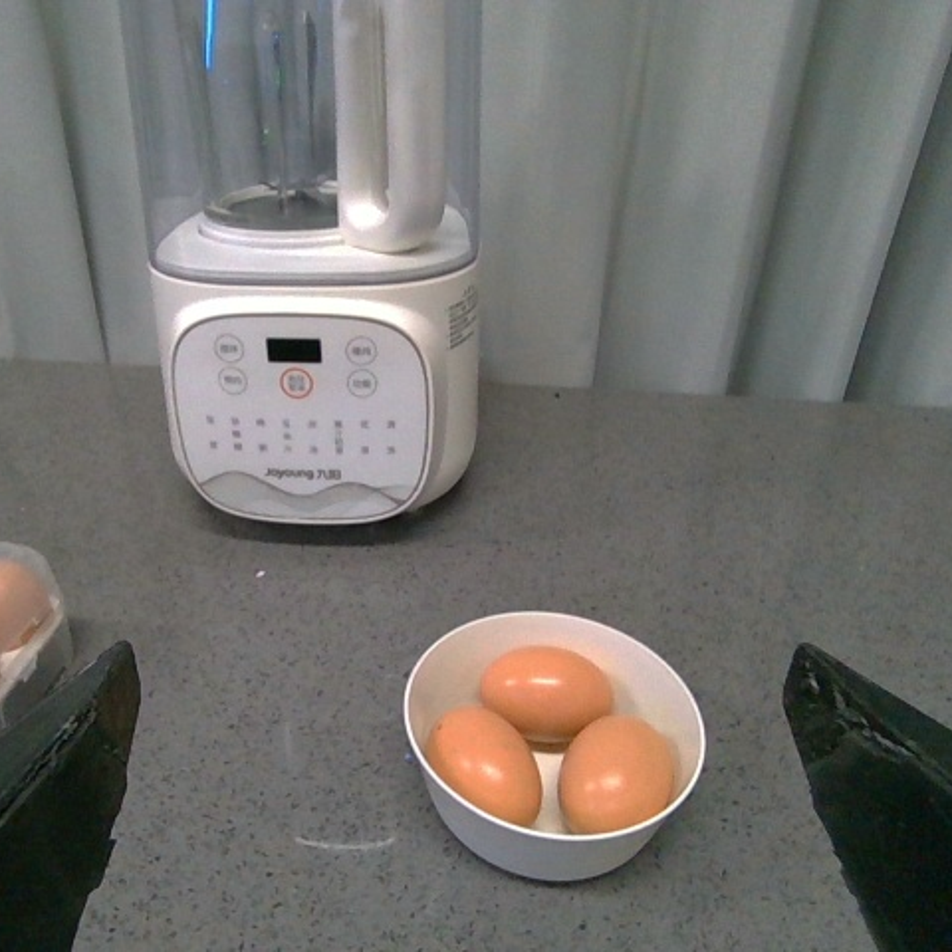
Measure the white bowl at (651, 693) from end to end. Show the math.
True size ≈ 11.6 cm
Endpoints: (446, 635), (650, 838)
Apparent size = sqrt((650 - 446)^2 + (838 - 635)^2) = 288 px
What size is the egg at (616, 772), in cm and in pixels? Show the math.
True size ≈ 4.7 cm
Endpoints: (616, 714), (616, 830)
Apparent size = 830 - 714 = 116 px
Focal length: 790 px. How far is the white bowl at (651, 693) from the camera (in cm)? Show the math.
Depth = focal length * true size / apparent size = 790 * 11.6 / 288 = 31.8 cm
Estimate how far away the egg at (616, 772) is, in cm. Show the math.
Depth = focal length * true size / apparent size = 790 * 4.7 / 116 = 32.0 cm
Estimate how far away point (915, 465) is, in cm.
58.3
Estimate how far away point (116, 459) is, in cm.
61.1
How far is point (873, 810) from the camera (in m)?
0.08
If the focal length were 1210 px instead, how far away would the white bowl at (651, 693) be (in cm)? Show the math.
Depth = focal length * true size / apparent size = 1210 * 11.6 / 288 = 48.7 cm
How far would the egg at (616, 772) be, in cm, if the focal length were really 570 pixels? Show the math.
Depth = focal length * true size / apparent size = 570 * 4.7 / 116 = 23.1 cm
